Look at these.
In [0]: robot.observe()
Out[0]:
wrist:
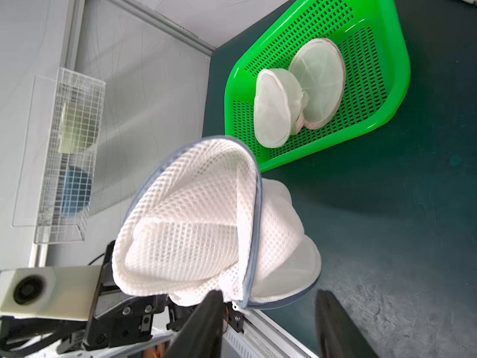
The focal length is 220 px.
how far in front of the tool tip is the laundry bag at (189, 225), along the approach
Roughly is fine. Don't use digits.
Six centimetres.

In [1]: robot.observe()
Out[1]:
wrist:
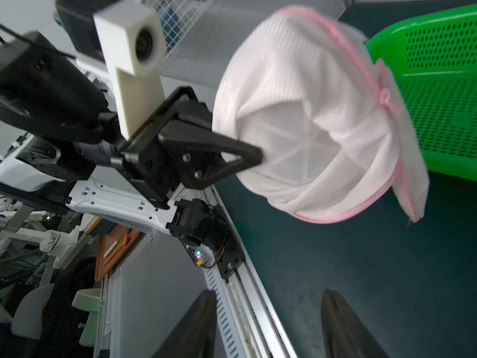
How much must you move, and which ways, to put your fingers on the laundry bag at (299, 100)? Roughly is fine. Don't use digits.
Two centimetres right, seven centimetres up, eight centimetres forward.

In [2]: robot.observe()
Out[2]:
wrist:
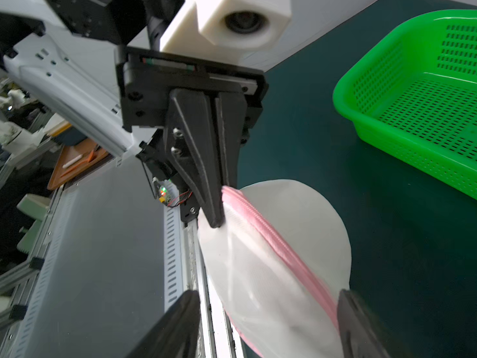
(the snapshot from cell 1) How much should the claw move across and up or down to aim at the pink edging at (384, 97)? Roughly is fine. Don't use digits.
Eight centimetres right, seven centimetres up.

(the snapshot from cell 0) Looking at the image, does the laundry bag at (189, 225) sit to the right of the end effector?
No.

